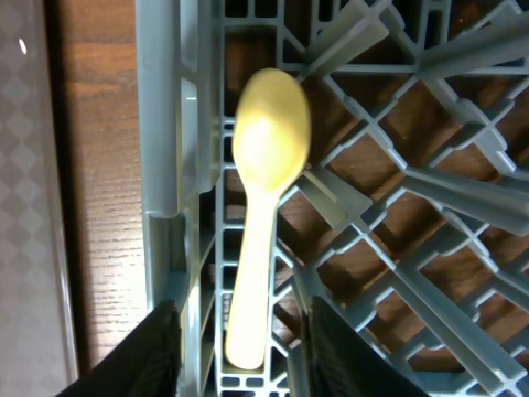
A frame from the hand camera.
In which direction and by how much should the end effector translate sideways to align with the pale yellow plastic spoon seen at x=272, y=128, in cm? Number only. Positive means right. 1.5
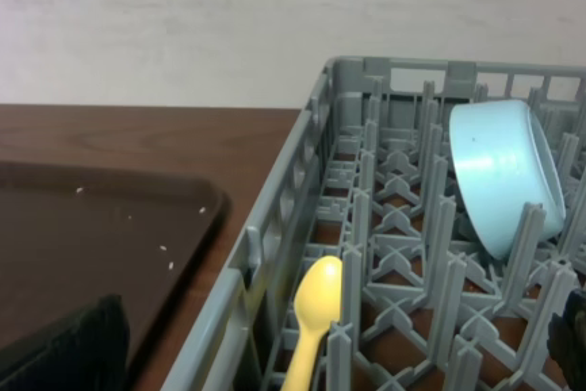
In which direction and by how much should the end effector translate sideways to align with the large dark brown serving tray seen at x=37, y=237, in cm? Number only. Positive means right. -25.7
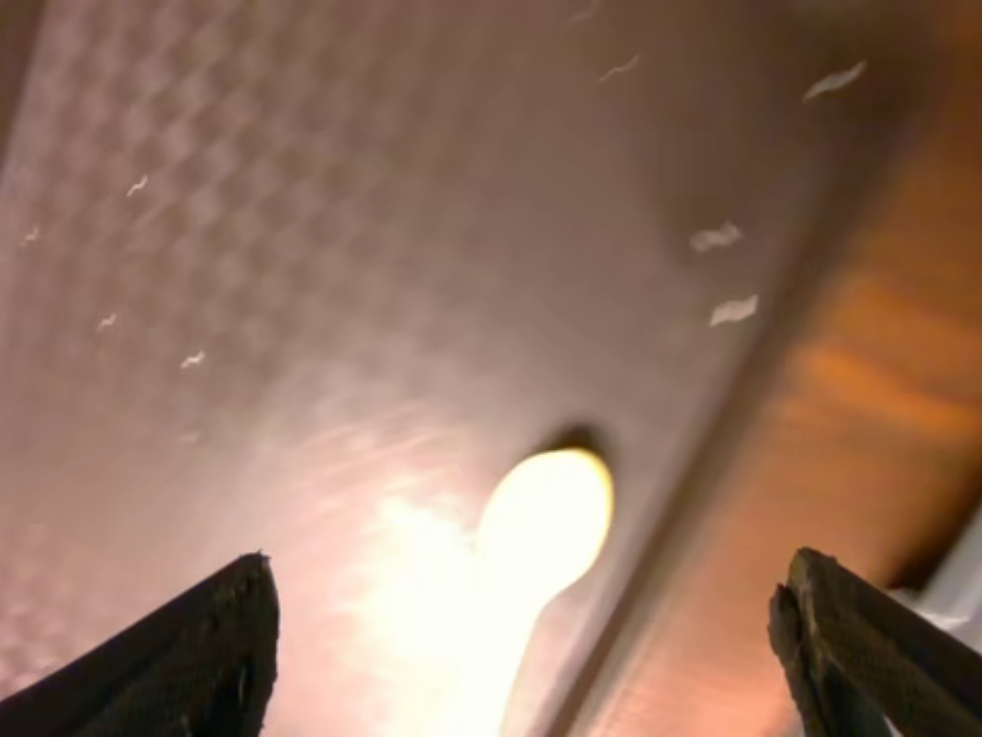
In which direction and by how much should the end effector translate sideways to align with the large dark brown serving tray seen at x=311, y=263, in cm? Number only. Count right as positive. -7.3
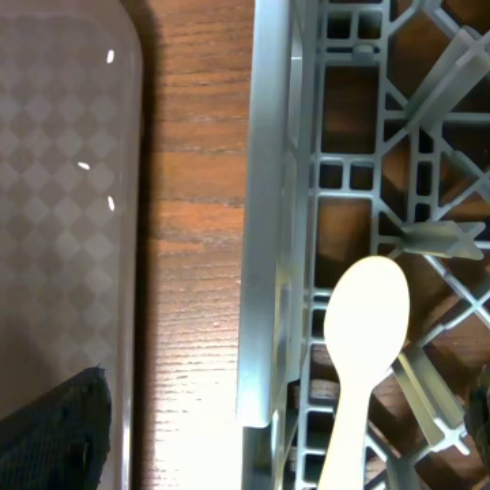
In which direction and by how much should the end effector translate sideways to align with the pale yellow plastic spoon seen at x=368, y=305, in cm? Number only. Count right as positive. 3.3
